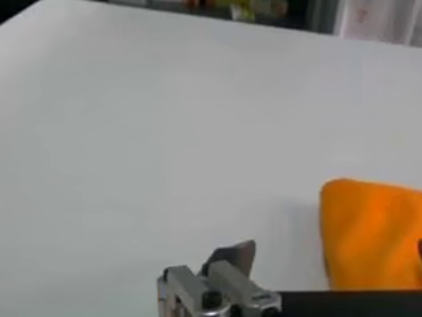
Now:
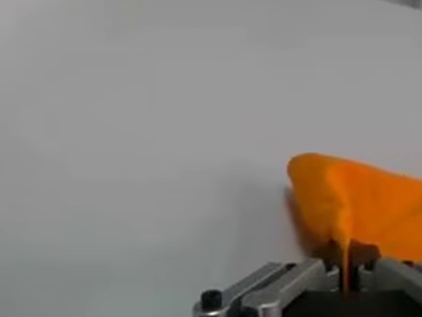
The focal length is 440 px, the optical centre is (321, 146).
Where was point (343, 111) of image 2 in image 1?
[297, 144]
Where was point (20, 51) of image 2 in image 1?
out of view
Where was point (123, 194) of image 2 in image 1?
[64, 244]
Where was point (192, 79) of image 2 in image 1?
[145, 131]
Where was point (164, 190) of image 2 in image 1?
[106, 237]
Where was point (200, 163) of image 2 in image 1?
[146, 208]
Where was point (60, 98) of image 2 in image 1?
[12, 162]
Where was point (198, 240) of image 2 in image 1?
[135, 280]
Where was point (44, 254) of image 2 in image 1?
out of view
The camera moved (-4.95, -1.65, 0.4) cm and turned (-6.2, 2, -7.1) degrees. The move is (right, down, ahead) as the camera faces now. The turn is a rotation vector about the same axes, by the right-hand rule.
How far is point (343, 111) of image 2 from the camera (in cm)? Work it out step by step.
In image 1: (297, 144)
Lens distortion: small
Corrected for the turn = (297, 144) rotated by (6.2, -2, 7.1) degrees = (285, 92)
Parallax in x = 285 - 343 = -58 px
Pixels from centre = 285 - 321 = -36 px
Depth = (focal length * move right - pixels from centre * move ahead) / parallax = (440 * (-4.95) - (-36) * 0.4) / (-58) = (-2178 - (-14.4)) / (-58) = -2163.6 / (-58) = 37.3 cm
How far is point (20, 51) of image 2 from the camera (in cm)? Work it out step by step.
In image 1: out of view, so can't triangulate
Estimated depth ≈ 30.5 cm
